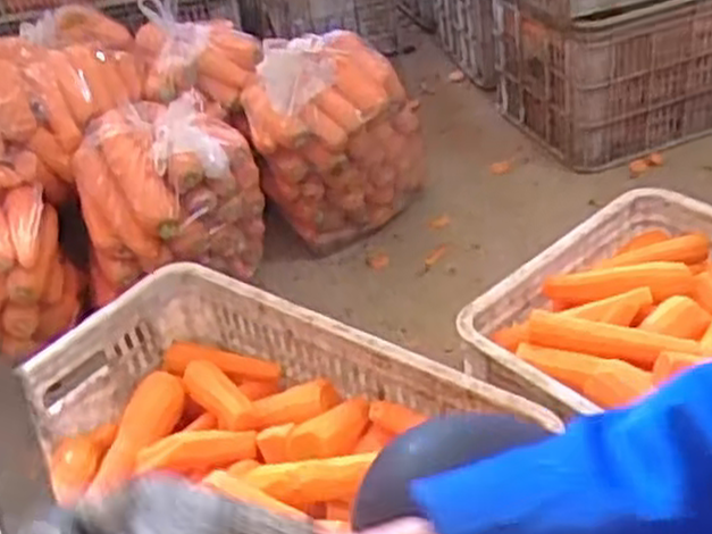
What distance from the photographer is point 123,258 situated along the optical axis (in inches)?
51.67

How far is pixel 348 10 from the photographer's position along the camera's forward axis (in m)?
2.601

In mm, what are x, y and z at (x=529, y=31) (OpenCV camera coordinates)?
(319, -433, 1628)

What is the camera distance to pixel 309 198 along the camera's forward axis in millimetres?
1445

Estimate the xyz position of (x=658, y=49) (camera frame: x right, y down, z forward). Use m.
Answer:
(0.529, -0.381, 1.547)

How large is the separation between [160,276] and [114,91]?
2.078ft

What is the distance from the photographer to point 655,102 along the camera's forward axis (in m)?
1.608

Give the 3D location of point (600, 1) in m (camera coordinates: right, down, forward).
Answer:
(0.402, -0.437, 1.458)

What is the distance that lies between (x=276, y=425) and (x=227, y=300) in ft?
0.598

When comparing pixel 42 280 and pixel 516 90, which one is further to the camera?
pixel 516 90

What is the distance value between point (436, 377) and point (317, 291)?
0.561 metres

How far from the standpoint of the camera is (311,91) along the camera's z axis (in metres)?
1.385

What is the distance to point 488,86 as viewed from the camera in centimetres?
210.3

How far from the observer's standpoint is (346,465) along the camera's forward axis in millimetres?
802

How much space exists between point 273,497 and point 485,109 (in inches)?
52.18

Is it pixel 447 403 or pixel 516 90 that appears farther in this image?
pixel 516 90

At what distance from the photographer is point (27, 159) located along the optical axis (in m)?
1.394

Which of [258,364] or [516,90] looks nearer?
[258,364]

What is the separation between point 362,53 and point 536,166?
0.447m

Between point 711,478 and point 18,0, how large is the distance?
6.823 feet

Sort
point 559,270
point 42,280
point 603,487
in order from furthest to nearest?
point 42,280, point 559,270, point 603,487

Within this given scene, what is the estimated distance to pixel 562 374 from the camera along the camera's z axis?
0.822 meters

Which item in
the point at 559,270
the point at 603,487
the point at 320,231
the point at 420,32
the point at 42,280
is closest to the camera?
the point at 603,487
